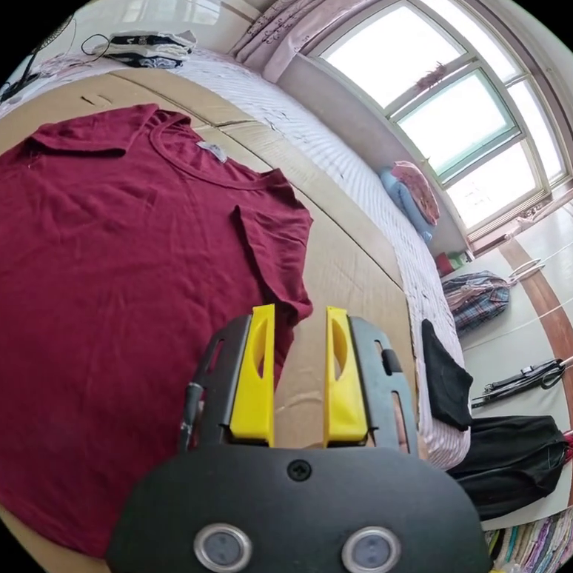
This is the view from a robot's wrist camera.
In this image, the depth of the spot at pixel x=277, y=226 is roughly 20.2 inches.
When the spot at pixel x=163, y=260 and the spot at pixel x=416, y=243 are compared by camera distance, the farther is the spot at pixel x=416, y=243.
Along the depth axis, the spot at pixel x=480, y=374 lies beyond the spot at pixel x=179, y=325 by 64.8 inches.
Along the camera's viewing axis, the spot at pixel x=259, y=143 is 31.5 inches out.
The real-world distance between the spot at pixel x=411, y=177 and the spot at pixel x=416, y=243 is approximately 46.6 inches.
